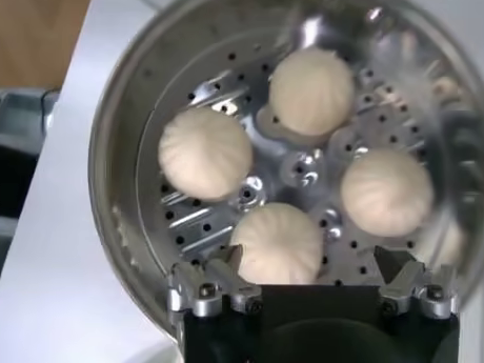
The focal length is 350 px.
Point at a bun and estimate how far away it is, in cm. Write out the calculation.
Pixel: (310, 91)
Opposite edges: (307, 48), (315, 135)
Apparent size = √((315 − 307)² + (135 − 48)²) = 87 px
Physical size ≈ 7.3 cm
Distance from the camera = focal length × physical size / apparent size = 350 × 7.3 / 87 = 29.4 cm
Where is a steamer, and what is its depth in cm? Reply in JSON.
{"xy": [111, 123], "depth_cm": 24.3}
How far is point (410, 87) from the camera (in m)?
0.32
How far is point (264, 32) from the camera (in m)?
0.33
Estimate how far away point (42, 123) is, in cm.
101.6
